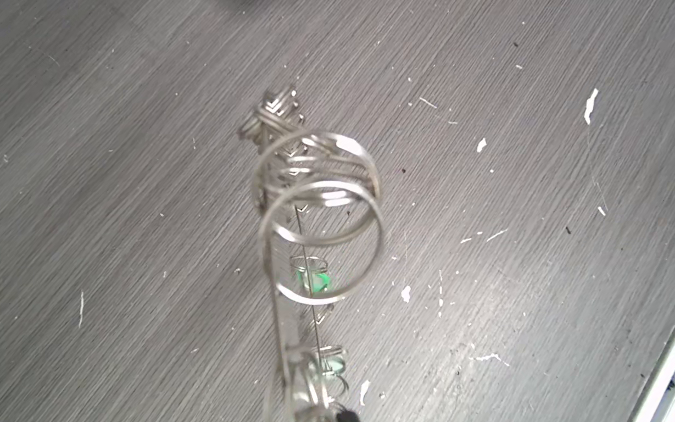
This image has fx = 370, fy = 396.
straight-line distance the point at (659, 332) to the point at (567, 374) (cm): 8.9
farthest of the point at (45, 407) and the point at (659, 332): point at (659, 332)
the point at (244, 81) depth (from camera) (cm): 30.9
distance camera to the point at (564, 227) (cm): 32.0
depth to the point at (323, 271) (cm): 28.5
range the point at (45, 407) to the point at (564, 227) (cm): 41.7
the point at (416, 271) camera distance (cm): 29.5
